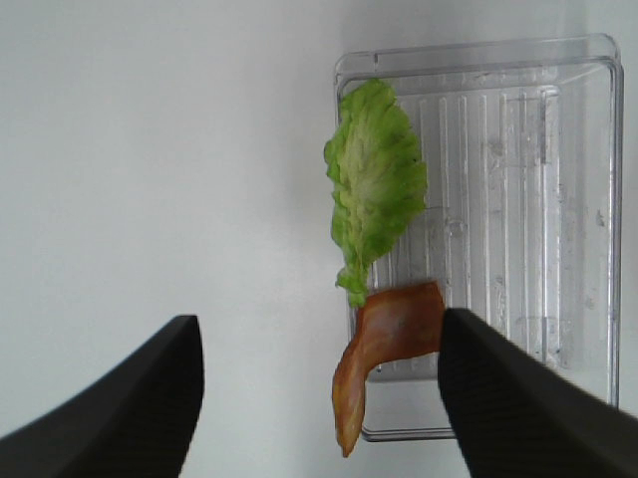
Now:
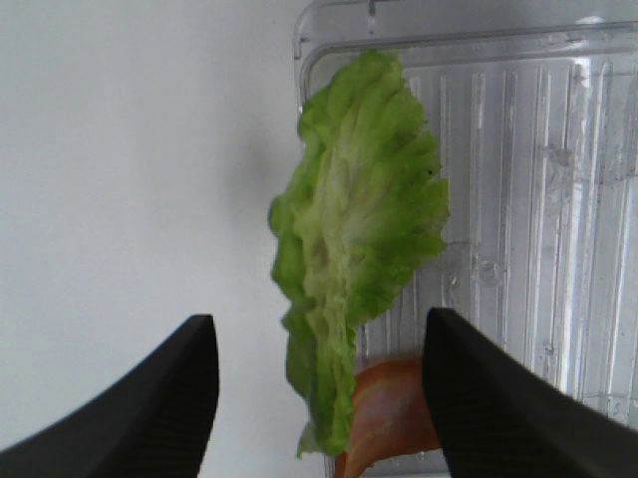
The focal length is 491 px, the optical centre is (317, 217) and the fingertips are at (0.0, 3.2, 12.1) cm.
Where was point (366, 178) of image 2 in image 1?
[374, 157]
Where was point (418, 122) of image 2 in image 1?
[405, 128]
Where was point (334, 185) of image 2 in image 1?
[355, 153]
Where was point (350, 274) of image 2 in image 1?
[364, 220]
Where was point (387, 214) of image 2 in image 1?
[387, 185]
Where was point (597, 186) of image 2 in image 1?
[522, 169]
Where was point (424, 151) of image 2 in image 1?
[410, 144]
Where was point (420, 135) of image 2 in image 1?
[407, 136]
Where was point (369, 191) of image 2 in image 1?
[376, 166]
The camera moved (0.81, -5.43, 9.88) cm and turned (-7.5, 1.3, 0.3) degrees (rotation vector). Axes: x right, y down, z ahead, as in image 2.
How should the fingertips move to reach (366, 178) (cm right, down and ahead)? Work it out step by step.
Match in image 1: (374, 157)
Lens distortion: small
Corrected for the turn = (374, 157) rotated by (7.5, -1.3, -0.3) degrees = (364, 90)
Shift in y = 90 - 178 = -88 px
Pixels from centre = 90 - 217 = -127 px
Depth = (focal length × move down - pixels from centre × move ahead) / shift = (491 × (-5.43) - (-127) × 9.88) / (-88) = (-2666.13 - (-1254.76)) / (-88) = -1411.37 / (-88) = 16.0 cm
Right of the camera = (x - centre x) × depth / focal length = (366 - 317) × 16.0 / 491 = 1.6 cm
Down from the camera = (y - centre y) × depth / focal length = (178 - 217) × 16.0 / 491 = -1.3 cm
Offset = (right, down, depth) - fingertips = (1.6, -1.3, 16.0) - (0.0, 3.2, 12.1) = (1.6, -4.5, 3.9) cm
Would closing now pinch that exact spot? no
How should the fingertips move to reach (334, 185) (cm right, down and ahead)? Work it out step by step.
Match in image 1: (355, 153)
Lens distortion: small
Corrected for the turn = (355, 153) rotated by (7.5, -1.3, -0.3) degrees = (344, 86)
Shift in y = 86 - 185 = -99 px
Pixels from centre = 86 - 217 = -131 px
Depth = (focal length × move down - pixels from centre × move ahead) / shift = (491 × (-5.43) - (-131) × 9.88) / (-99) = (-2666.13 - (-1294.28)) / (-99) = -1371.85 / (-99) = 13.9 cm
Right of the camera = (x - centre x) × depth / focal length = (334 - 317) × 13.9 / 491 = 0.5 cm
Down from the camera = (y - centre y) × depth / focal length = (185 - 217) × 13.9 / 491 = -0.9 cm
Offset = (right, down, depth) - fingertips = (0.5, -0.9, 13.9) - (0.0, 3.2, 12.1) = (0.5, -4.1, 1.8) cm
Would closing now pinch that exact spot? no
